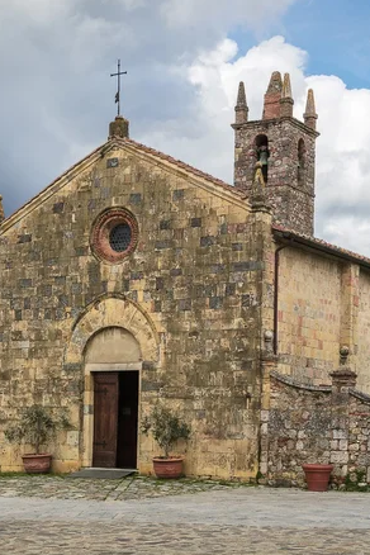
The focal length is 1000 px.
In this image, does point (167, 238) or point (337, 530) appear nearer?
point (337, 530)

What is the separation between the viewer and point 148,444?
80.4 feet

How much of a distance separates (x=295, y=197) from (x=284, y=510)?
22.3 meters

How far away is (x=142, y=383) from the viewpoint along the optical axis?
81.4ft

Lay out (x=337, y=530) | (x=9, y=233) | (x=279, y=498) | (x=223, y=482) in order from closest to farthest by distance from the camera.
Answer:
(x=337, y=530), (x=279, y=498), (x=223, y=482), (x=9, y=233)

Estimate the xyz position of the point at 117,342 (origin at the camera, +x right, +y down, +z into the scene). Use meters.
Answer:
(-1.74, 1.68, 25.63)

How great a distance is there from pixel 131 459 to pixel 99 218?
20.9ft

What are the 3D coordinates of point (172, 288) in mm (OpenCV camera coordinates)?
(-297, 266, 24658)

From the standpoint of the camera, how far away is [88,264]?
86.2 feet

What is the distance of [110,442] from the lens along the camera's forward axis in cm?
2544

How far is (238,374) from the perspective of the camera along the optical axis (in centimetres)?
2338

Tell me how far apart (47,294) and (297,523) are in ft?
43.9

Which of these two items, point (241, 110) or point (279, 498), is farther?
point (241, 110)

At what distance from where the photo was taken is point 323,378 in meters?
25.8

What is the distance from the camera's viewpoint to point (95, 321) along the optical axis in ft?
84.9

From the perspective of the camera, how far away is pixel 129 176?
25914 millimetres

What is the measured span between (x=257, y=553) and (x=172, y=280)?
43.8 feet

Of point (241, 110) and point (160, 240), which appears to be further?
point (241, 110)

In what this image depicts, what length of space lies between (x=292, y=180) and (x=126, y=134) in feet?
41.2

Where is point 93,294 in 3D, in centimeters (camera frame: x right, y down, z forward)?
(-240, 45, 2604)

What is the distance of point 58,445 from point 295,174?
16.9m

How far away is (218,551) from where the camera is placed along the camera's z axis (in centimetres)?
1193

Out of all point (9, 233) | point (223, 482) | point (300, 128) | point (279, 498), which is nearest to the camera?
point (279, 498)
